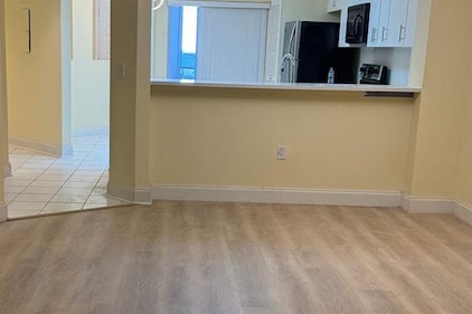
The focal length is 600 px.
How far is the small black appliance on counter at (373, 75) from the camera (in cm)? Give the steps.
Edge pixels: (358, 74), (389, 74)
Actual size ≈ 30.5 cm
Size in the image = 389 - 358 = 31 px
Distance from the camera = focal length × actual size / size in the image = 600 × 30.5 / 31 = 590.3 cm
